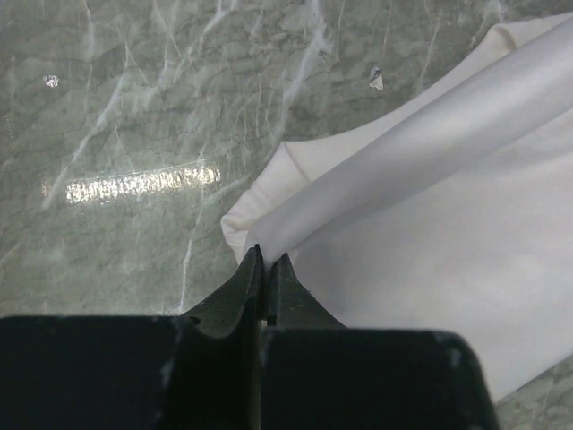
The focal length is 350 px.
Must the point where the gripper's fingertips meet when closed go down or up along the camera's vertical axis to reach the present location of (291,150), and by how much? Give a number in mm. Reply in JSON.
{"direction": "up", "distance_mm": 55}

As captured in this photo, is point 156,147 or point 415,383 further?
point 156,147

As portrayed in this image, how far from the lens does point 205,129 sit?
19.3 centimetres

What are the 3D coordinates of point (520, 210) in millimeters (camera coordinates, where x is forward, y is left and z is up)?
(195, -132, 4)

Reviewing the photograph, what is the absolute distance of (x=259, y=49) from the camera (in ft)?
0.64

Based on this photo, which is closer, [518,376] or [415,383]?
[415,383]

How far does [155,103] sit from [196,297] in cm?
10.9

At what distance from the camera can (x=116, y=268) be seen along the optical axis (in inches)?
7.51

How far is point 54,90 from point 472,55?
23.7cm

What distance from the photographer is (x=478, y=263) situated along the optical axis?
19.3cm

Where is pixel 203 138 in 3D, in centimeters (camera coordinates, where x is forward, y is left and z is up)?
(19.3, 4.5, 4.3)

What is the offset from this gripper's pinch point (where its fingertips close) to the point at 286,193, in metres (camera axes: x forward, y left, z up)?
(0.045, -0.006, 0.031)

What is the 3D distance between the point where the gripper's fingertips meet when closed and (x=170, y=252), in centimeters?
7.3

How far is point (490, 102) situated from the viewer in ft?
0.50

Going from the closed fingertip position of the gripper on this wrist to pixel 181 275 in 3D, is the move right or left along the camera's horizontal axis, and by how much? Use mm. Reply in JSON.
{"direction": "left", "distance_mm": 52}

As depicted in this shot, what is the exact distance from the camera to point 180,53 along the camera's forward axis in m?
0.19

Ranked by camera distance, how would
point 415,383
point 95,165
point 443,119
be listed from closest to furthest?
point 415,383, point 443,119, point 95,165

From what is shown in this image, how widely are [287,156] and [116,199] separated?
96 mm

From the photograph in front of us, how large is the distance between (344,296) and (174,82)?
0.488ft

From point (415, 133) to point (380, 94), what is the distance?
0.189ft

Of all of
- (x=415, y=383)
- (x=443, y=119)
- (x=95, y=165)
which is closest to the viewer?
(x=415, y=383)

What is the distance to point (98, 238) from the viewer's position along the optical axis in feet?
0.62

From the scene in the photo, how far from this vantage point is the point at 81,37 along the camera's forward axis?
182 millimetres

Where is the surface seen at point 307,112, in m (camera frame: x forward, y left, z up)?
(0.199, -0.013, 0.060)

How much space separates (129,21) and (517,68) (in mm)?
191

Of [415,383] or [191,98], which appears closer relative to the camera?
[415,383]

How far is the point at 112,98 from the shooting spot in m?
0.19
